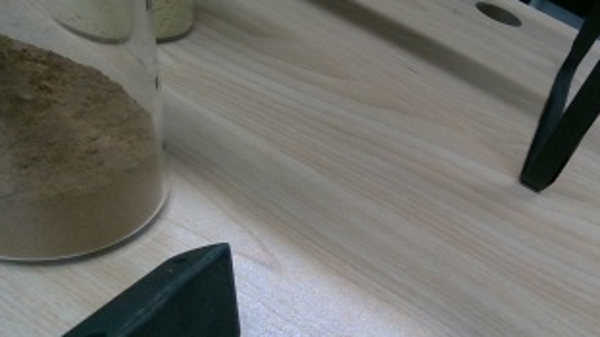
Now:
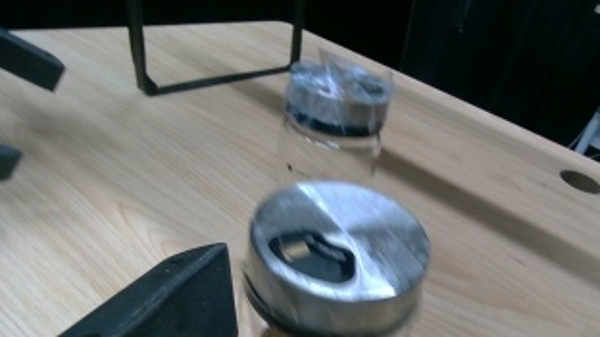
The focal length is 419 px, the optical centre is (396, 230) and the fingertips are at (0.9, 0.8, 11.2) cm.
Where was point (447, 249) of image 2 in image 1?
[320, 49]
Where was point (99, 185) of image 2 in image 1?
out of view
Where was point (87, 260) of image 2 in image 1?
out of view
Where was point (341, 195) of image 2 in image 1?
out of view
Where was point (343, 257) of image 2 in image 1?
out of view
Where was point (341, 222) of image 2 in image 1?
out of view
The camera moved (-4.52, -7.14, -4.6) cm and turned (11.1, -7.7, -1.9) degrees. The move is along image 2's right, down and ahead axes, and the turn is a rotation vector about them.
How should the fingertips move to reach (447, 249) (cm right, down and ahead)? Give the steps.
Match in image 1: (320, 49)
Lens distortion: small
Corrected for the turn = (320, 49) rotated by (-11.1, 7.7, 1.9) degrees = (384, 139)
Disparity in y = 139 - 249 = -110 px
Pixels from centre = 139 - 230 = -91 px
Depth = (focal length * move down - pixels from centre * move ahead) / disparity = (419 * (-7.14) - (-91) * (-4.6)) / (-110) = (-2991.66 - 418.6) / (-110) = -3410.26 / (-110) = 31.0 cm
Right of the camera = (x - centre x) * depth / focal length = (447 - 396) * 31.0 / 419 = 3.8 cm
Down from the camera = (y - centre y) * depth / focal length = (249 - 230) * 31.0 / 419 = 1.4 cm
From the fingertips = (right, down, depth) - fingertips = (3.8, 1.4, 31.0) - (0.9, 0.8, 11.2) = (2.9, 0.6, 19.8) cm
Would closing now pinch that exact spot? no
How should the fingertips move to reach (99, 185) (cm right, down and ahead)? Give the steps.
Match in image 1: out of view, so can't triangulate
Depth by eye ≈ 27.3 cm
Right of the camera ≈ -19.6 cm
Down from the camera ≈ -2.9 cm
From the fingertips = (right, down, depth) - fingertips = (-19.6, -2.9, 27.3) - (0.9, 0.8, 11.2) = (-20.5, -3.7, 16.1) cm
Would closing now pinch that exact spot? no
